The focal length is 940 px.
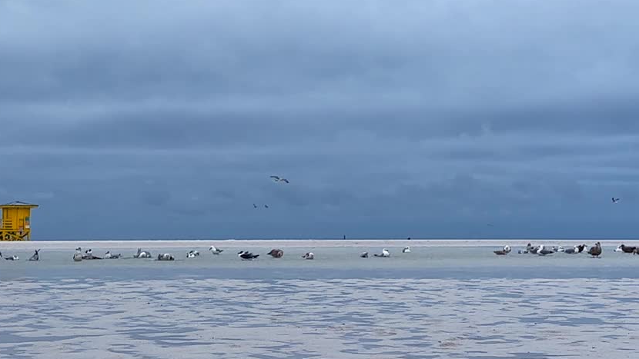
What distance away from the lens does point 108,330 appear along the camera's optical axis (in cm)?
1980

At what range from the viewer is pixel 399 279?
37848mm

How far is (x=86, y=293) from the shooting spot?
3088cm

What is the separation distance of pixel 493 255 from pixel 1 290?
4560 cm

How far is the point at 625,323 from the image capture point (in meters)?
20.3

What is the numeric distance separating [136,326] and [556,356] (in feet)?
30.7

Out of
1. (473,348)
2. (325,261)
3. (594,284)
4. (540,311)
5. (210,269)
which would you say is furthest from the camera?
(325,261)

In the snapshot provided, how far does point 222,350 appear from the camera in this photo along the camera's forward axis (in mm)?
16724

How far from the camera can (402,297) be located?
1100 inches

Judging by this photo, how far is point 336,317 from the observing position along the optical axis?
22.1 meters

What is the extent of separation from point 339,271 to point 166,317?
22.9 m

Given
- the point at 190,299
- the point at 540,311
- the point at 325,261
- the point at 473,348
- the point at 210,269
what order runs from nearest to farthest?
the point at 473,348 → the point at 540,311 → the point at 190,299 → the point at 210,269 → the point at 325,261

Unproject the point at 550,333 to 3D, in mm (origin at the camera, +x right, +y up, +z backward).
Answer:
(4588, -3067, -18609)

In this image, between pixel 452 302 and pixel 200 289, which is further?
pixel 200 289

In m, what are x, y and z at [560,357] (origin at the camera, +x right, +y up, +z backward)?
(4.00, -2.95, -15.50)

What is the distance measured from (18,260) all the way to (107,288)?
29578 mm

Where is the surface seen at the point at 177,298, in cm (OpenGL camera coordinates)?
(-420, -354, -2831)

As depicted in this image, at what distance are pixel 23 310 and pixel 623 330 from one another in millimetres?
14903

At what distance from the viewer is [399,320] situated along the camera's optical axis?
21.3 m

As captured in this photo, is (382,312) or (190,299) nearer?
(382,312)

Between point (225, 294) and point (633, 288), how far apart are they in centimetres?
1363

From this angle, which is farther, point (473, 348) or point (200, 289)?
point (200, 289)

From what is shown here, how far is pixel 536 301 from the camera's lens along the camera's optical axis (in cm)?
2599
